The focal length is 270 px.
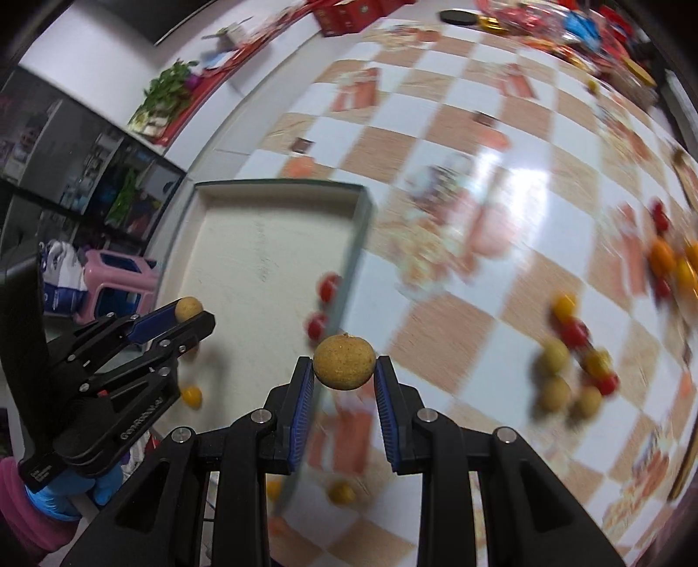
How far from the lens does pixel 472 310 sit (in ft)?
0.609

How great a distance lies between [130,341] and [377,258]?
20.5cm

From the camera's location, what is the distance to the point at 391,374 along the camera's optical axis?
0.106 meters

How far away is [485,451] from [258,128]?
60.04 inches

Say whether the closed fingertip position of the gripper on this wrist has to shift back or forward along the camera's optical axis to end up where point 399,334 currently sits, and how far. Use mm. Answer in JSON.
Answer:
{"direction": "forward", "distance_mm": 71}

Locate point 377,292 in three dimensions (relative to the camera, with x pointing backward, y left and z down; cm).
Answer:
(-21.2, -2.7, -0.4)

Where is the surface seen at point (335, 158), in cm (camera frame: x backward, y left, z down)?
(-25.3, 0.8, -14.6)

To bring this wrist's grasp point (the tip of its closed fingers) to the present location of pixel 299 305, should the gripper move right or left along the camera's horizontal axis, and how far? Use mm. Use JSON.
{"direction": "left", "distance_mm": 37}

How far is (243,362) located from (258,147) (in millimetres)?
257

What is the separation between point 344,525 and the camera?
17.9cm

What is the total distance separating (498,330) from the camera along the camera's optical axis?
0.577 ft

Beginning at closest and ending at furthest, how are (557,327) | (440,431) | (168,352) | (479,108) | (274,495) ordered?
(440,431)
(168,352)
(557,327)
(274,495)
(479,108)

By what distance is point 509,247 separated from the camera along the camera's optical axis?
0.600ft

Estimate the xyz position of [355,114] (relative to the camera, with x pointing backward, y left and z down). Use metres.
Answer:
(-0.258, -0.015, -0.213)

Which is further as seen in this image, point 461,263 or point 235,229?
point 235,229

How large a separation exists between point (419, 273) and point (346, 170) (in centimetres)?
12.8

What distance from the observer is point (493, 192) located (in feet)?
0.637

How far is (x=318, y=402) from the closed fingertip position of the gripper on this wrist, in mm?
97

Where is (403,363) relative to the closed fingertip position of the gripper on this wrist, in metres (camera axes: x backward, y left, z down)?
(-0.066, -0.045, 0.013)

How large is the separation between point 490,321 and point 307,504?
226 millimetres

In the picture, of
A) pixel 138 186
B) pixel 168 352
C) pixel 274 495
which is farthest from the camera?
pixel 138 186

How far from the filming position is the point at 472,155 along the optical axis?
0.676 feet

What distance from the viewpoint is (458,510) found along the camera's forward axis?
42mm

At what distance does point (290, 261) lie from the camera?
0.779ft

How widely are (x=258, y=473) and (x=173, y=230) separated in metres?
1.520

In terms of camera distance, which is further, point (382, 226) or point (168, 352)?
point (382, 226)
